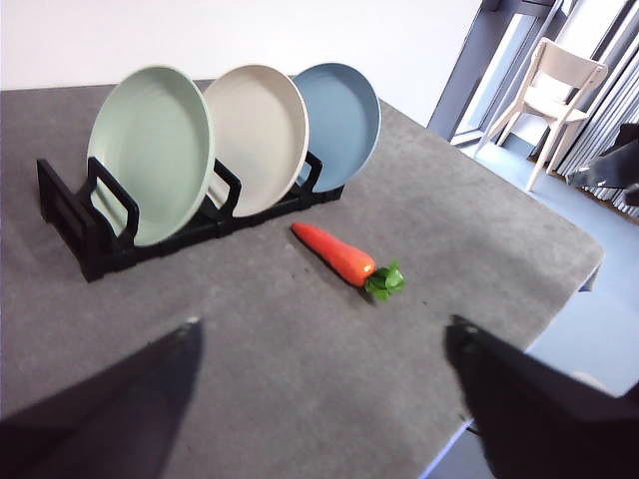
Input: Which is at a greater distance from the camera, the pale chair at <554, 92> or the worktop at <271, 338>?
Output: the pale chair
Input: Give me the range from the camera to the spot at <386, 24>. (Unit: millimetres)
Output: 1243 mm
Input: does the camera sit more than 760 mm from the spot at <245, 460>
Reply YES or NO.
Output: NO
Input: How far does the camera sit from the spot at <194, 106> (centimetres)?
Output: 49.0 cm
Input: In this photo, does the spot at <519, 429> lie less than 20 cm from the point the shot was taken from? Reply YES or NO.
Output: YES
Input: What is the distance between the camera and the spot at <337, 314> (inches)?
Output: 21.2 in
